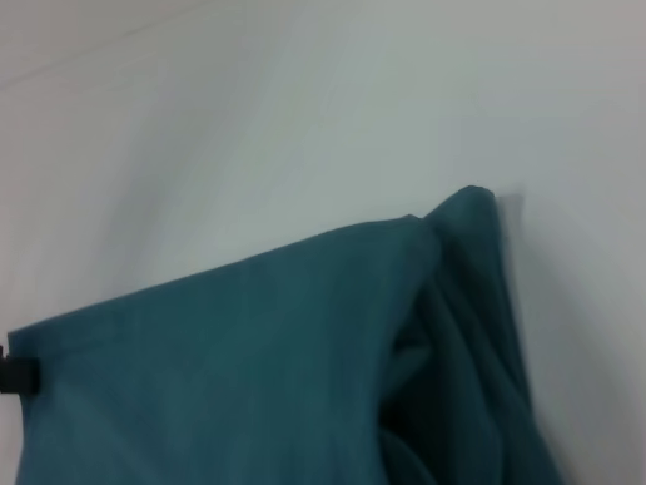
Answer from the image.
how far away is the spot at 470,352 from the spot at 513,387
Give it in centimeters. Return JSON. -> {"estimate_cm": 2}
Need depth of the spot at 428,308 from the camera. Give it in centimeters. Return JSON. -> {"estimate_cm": 29}
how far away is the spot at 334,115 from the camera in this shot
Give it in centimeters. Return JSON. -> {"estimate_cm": 41}
